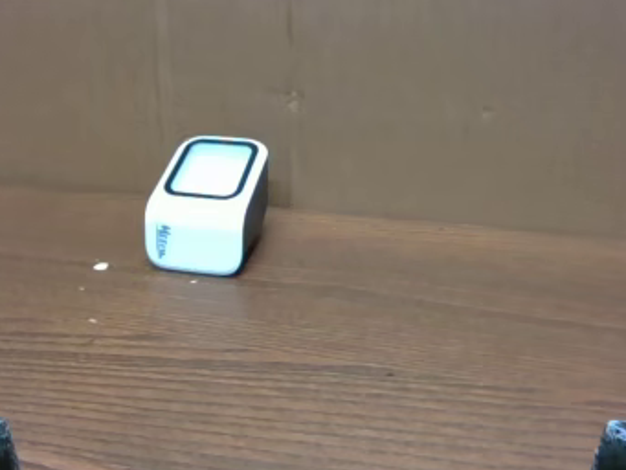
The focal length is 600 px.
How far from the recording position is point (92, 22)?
622mm

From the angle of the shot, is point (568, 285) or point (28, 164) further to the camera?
point (28, 164)

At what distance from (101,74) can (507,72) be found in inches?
16.57

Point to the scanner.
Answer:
(208,206)

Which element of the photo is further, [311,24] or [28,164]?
[28,164]

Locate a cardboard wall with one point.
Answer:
(456, 55)

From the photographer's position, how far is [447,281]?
1.690 ft

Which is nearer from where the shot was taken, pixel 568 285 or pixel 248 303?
pixel 248 303

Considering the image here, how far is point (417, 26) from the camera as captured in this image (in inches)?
22.06

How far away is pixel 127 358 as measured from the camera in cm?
41.1

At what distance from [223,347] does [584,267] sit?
33.6cm

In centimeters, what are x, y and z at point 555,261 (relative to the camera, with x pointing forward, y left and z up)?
(55.4, -22.3, -2.5)

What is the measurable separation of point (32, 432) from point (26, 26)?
1.555ft

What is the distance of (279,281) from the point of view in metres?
0.511

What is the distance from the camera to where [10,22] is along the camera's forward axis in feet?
2.103

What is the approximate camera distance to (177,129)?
25.62 inches

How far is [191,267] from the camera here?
20.43 inches

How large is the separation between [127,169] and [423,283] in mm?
372

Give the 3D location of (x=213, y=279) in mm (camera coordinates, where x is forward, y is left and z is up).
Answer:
(512, 86, -39)
